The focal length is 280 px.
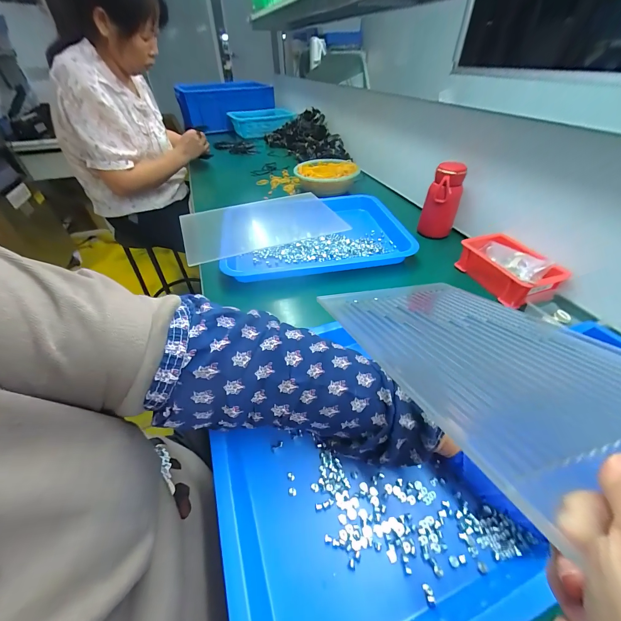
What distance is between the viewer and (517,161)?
493 mm

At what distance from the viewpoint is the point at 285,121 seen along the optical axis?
137.3 cm

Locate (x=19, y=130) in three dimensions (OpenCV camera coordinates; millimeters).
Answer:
(-1706, -1055, 1622)

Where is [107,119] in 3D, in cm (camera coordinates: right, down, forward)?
(-54.9, -51.7, 75.0)

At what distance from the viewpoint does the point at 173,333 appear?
19.6 centimetres

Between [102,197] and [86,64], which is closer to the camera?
[86,64]

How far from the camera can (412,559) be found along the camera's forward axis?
228 millimetres

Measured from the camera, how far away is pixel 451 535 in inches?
9.39

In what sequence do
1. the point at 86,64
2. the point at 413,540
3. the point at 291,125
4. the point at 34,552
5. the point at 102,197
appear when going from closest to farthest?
the point at 34,552 → the point at 413,540 → the point at 86,64 → the point at 102,197 → the point at 291,125

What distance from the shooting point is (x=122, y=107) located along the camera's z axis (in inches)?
31.54

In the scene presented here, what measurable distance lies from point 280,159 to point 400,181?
595 millimetres

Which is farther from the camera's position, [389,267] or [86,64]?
[86,64]

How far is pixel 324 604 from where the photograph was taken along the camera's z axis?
0.211 metres

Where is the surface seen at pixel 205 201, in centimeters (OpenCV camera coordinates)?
(-43.4, -45.0, 114.0)

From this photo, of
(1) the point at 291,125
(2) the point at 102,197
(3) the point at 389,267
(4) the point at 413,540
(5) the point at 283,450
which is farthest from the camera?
(1) the point at 291,125

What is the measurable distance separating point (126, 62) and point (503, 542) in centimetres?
125.8

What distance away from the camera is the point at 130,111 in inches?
32.69

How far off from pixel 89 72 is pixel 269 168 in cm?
54.6

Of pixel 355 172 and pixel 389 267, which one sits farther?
pixel 355 172

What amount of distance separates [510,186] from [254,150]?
1.047 m

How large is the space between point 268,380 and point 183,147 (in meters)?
1.045

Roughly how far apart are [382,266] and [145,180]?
0.858 metres

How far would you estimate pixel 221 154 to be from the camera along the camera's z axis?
1227 millimetres
